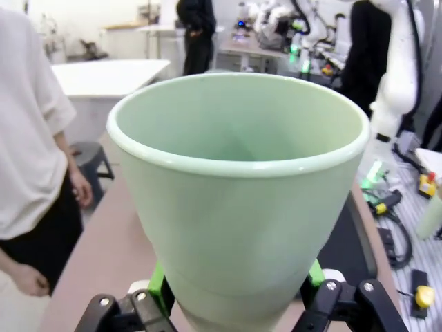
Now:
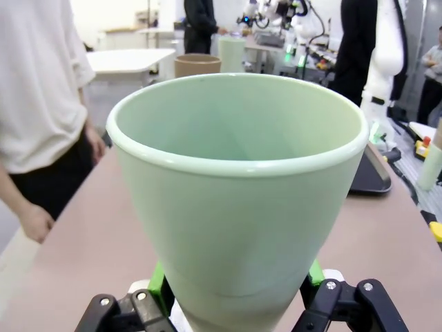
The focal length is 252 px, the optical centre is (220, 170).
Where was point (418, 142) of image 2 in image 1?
[422, 176]
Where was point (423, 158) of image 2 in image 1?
[427, 196]
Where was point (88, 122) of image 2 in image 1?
[71, 167]
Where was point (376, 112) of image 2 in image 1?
[379, 149]
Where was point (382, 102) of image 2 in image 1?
[388, 139]
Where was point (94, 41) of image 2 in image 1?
[95, 37]
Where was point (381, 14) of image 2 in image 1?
[395, 40]
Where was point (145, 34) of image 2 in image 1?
[145, 33]
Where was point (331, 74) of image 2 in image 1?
[336, 80]
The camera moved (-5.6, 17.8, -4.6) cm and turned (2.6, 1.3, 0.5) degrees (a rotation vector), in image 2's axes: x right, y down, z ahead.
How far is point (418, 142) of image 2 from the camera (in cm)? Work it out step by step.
Same point in image 1: (422, 176)
Lens distortion: too large to triangulate
Depth by eye ≈ 85.9 cm
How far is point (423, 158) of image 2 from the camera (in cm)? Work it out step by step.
Same point in image 1: (427, 196)
Lens distortion: too large to triangulate
Depth by eye ≈ 83.1 cm
